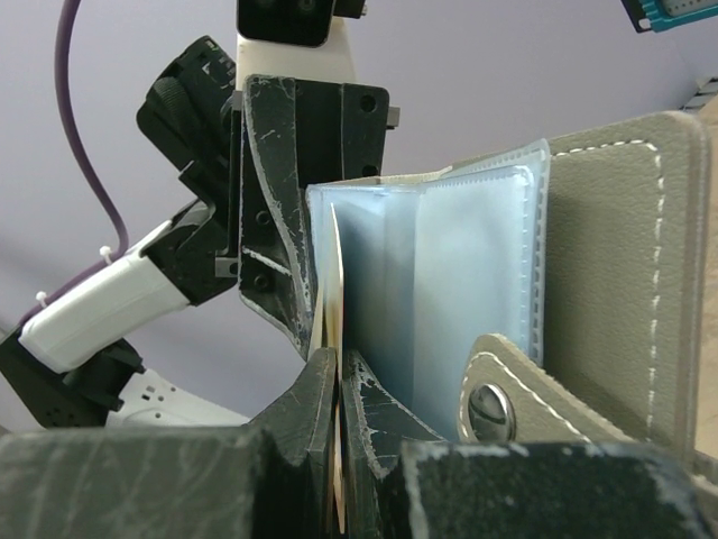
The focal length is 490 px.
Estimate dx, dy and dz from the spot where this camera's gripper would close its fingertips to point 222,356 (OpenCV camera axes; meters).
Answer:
(-0.209, 0.109, 0.612)

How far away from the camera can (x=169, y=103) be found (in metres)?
0.283

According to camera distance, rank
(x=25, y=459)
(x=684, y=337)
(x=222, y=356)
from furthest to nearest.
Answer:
(x=222, y=356) → (x=684, y=337) → (x=25, y=459)

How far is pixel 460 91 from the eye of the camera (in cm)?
71.7

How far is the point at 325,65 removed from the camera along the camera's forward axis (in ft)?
0.747

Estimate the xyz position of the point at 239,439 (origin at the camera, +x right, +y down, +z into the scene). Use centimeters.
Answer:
(-0.8, 1.2, 3.3)

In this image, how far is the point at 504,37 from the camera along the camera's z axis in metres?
0.706

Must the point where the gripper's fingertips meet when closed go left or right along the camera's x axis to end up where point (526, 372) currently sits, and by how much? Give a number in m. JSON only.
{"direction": "right", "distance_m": 0.032}

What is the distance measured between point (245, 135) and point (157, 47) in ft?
1.664

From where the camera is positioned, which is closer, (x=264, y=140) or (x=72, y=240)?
(x=264, y=140)

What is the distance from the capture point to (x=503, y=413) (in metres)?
0.080

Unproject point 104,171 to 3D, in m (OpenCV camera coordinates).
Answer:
(-0.348, -0.134, 0.656)

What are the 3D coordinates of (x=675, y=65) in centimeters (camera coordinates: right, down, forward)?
(50.0, -32.1, 77.7)

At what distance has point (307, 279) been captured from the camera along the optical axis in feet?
0.574

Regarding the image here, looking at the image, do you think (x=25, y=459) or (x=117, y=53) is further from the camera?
(x=117, y=53)

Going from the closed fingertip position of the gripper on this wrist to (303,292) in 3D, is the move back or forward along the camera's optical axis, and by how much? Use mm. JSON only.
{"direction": "forward", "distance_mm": 27}

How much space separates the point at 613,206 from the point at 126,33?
69.0cm

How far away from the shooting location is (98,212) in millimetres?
668

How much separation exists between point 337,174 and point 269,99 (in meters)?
0.042

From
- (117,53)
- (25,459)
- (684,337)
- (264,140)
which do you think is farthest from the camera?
(117,53)

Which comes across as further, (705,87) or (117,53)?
(705,87)

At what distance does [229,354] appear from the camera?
2.497 feet

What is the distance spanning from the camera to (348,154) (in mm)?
212

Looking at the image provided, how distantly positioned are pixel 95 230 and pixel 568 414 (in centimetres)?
73.0

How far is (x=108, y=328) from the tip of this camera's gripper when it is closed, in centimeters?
32.0

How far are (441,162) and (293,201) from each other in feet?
1.921

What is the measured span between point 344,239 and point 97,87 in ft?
2.050
